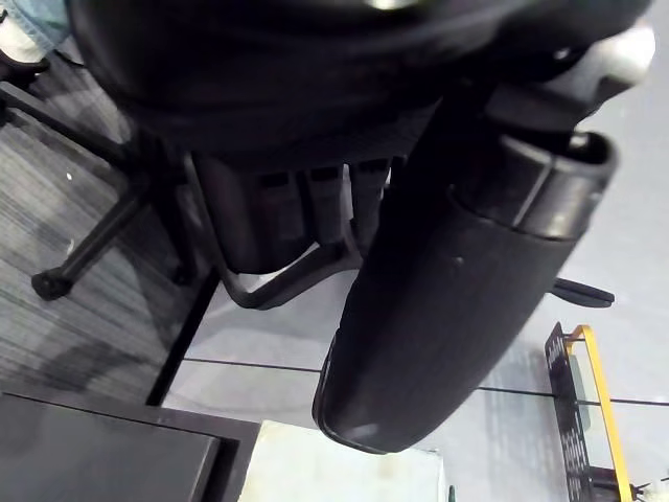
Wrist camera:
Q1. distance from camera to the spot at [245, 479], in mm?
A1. 259 mm

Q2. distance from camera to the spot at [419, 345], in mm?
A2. 64 mm

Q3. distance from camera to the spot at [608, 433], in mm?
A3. 469 mm

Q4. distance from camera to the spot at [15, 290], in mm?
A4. 612 mm

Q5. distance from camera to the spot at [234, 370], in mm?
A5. 889 mm

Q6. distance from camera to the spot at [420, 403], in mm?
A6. 71 mm

